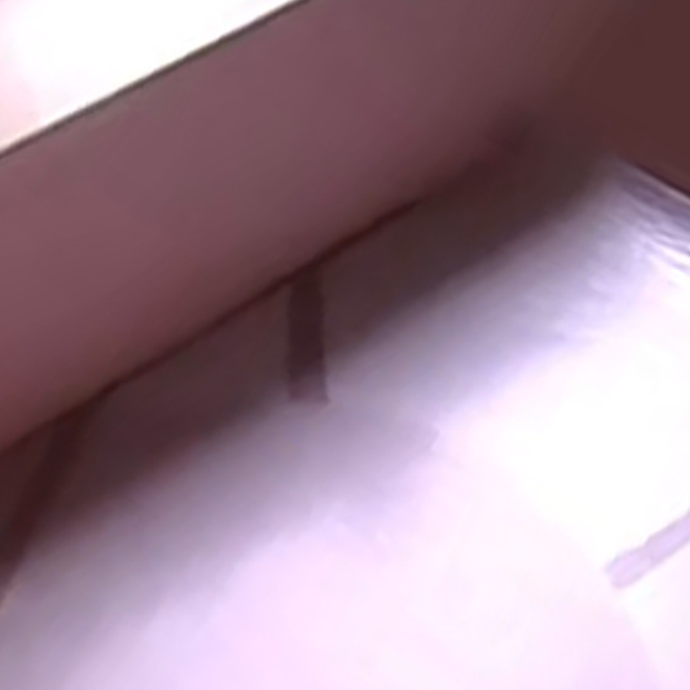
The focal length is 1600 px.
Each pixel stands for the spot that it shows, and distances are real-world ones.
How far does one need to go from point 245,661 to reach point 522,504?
0.171 meters

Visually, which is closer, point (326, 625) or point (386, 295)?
point (326, 625)

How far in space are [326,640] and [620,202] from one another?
1.154 feet

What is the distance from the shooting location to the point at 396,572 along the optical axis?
0.810m

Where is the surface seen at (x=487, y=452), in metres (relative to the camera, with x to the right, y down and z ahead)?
(0.075, 0.056, 0.882)

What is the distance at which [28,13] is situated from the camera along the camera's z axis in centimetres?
86.8

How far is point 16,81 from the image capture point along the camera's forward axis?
34.55 inches

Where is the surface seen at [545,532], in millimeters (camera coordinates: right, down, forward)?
(99, 92, 833)

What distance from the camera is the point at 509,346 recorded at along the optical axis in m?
0.949

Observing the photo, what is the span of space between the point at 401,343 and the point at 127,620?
0.785ft

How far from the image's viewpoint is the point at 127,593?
805mm

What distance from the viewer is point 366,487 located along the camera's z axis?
851 mm

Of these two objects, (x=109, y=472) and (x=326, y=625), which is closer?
(x=326, y=625)

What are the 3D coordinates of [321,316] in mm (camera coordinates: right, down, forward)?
(-14, -17, 935)

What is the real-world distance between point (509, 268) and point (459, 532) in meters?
0.197

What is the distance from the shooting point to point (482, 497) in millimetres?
848

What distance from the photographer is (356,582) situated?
0.802 m

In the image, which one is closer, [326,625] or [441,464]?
[326,625]

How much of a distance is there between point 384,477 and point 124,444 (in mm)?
146

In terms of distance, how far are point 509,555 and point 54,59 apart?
0.361 meters

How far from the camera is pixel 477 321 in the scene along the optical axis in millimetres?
951
